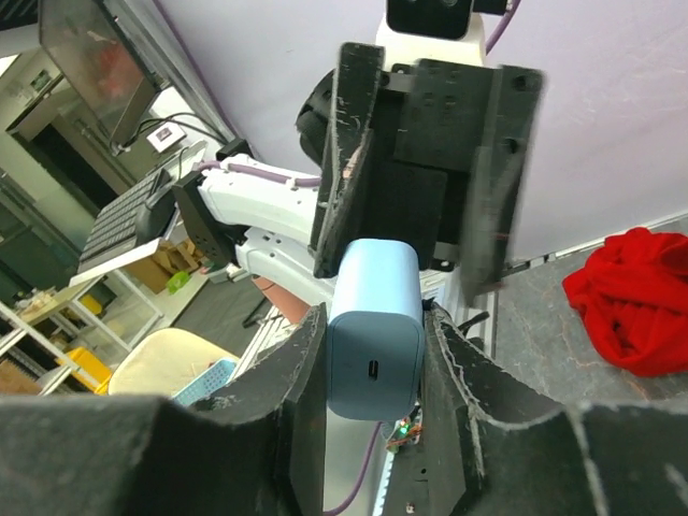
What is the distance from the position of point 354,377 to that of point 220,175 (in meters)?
0.389

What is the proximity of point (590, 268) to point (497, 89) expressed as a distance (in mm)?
397

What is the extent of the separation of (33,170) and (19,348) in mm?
1866

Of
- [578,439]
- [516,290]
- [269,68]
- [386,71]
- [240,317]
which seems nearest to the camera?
[578,439]

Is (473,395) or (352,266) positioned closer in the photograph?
(473,395)

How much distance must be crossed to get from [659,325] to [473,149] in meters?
0.322

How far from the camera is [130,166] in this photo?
5.031 meters

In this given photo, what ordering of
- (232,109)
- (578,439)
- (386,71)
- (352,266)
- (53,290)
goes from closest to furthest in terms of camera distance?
(578,439), (352,266), (386,71), (232,109), (53,290)

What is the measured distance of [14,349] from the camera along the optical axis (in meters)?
3.633

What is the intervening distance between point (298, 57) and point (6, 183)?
4.901 meters

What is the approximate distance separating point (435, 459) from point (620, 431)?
0.227ft

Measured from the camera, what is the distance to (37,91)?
4602mm

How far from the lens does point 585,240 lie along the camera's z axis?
0.711m

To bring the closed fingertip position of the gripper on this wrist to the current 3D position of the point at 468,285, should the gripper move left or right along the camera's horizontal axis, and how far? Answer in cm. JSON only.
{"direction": "right", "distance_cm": 3.1}

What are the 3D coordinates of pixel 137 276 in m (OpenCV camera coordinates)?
(-2.256, 0.208, 5.283)

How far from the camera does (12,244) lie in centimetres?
450.7

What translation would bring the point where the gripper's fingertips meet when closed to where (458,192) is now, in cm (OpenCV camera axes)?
(4.6, -4.9, 7.7)

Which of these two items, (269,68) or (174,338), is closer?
(269,68)

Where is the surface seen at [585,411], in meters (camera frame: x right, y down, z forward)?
(0.018, 0.012, 0.034)

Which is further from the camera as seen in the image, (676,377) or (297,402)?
(676,377)

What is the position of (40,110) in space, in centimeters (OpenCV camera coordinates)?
(-286.1, -139.8, 462.2)

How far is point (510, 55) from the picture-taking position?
1.946 feet

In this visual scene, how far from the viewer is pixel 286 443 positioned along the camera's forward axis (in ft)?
0.216

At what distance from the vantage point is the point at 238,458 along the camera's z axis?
0.168 feet

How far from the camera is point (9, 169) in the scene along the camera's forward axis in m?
4.528

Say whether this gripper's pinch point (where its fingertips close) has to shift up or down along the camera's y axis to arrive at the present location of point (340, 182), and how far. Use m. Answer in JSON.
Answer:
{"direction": "up", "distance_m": 0.046}

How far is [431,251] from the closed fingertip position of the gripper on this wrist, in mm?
84
